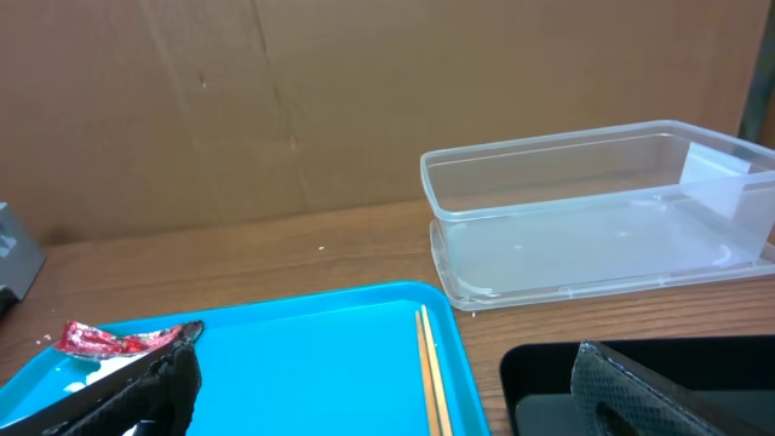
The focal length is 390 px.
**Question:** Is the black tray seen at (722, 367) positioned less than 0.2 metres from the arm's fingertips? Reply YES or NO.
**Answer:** NO

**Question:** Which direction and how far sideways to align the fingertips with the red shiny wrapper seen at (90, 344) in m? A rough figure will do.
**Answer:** left 0.28 metres

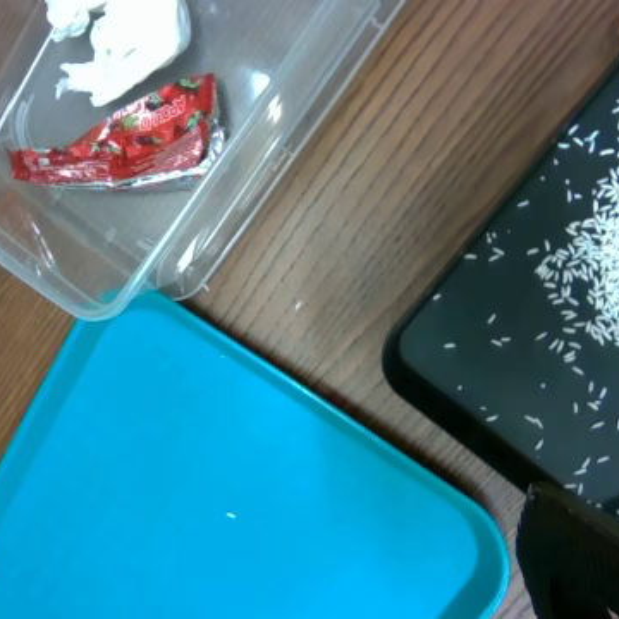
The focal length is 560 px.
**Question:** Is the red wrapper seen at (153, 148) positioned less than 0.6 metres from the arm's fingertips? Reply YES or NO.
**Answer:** YES

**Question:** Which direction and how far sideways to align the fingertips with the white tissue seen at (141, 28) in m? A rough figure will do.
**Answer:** left 0.06 metres

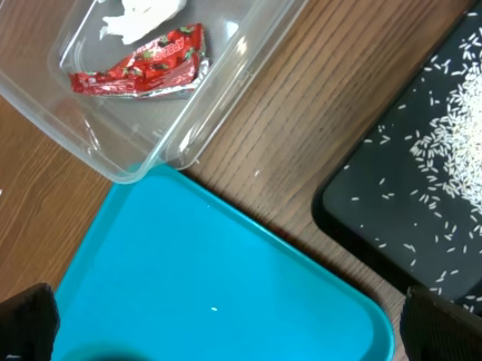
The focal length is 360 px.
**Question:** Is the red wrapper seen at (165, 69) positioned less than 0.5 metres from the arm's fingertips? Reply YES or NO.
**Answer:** YES

